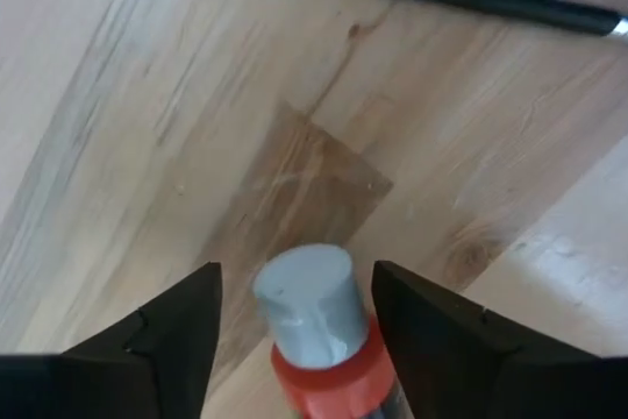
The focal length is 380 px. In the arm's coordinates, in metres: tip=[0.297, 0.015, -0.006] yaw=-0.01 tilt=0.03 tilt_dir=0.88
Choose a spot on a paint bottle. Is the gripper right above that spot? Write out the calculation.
Paint bottle: at (332, 364)
Spot straight below the gripper: (303, 278)
Error right in the picture ≈ 0.005 m
Error up in the picture ≈ -0.014 m
Picture right, in the arm's axes = (cos(yaw), sin(yaw)) = (cos(-0.01), sin(-0.01)) = (1.000, -0.010)
Picture up, in the arm's axes = (-sin(yaw), cos(yaw)) = (0.010, 1.000)
Move = error right * picture right + error up * picture up = 0.005 * (1.000, -0.010) + (-0.014) * (0.010, 1.000) = (0.005, -0.014) m
New position = tip + move = (0.297, 0.015) + (0.005, -0.014) = (0.302, 0.001) m
Length of the move = sqrt(0.005^2 + (-0.014)^2) = 0.015 m
Lined up (within 0.02 m)? 0.015 < 0.02, so yes
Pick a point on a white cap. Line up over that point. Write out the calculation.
White cap: at (306, 291)
Spot straight below the gripper: (303, 278)
Error right in the picture ≈ -0.001 m
Error up in the picture ≈ 0.005 m, ignoring height (the point only appears below the landing spot because of the viewpoint)
Picture right, in the arm's axes = (cos(yaw), sin(yaw)) = (cos(-0.01), sin(-0.01)) = (1.000, -0.010)
Picture up, in the arm's axes = (-sin(yaw), cos(yaw)) = (0.010, 1.000)
Move = error right * picture right + error up * picture up = -0.001 * (1.000, -0.010) + 0.005 * (0.010, 1.000) = (-0.001, 0.005) m
New position = tip + move = (0.297, 0.015) + (-0.001, 0.005) = (0.296, 0.020) m
Length of the move = sqrt((-0.001)^2 + 0.005^2) = 0.005 m
Lined up to begin with (within 0.02 m)? 0.005 < 0.02, so yes
